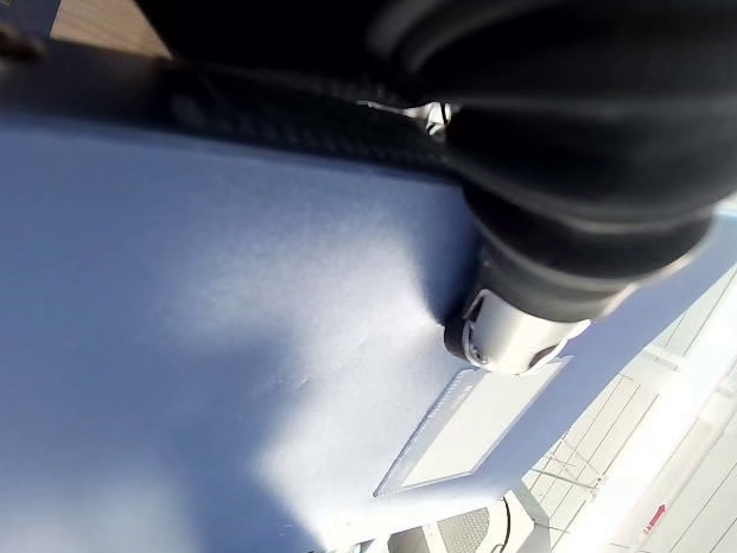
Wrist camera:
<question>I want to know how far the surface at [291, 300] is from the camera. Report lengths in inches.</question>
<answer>The surface at [291, 300] sits about 3.1 inches away.</answer>
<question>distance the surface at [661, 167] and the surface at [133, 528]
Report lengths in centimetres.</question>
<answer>Roughly 16.2 centimetres.</answer>
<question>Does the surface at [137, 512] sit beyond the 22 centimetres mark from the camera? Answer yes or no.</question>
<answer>No.</answer>
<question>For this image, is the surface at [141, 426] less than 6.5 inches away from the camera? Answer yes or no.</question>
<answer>Yes.</answer>
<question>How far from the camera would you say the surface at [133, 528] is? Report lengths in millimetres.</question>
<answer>112 millimetres, roughly.</answer>
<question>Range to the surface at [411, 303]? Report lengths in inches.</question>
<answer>3.5 inches from the camera.</answer>
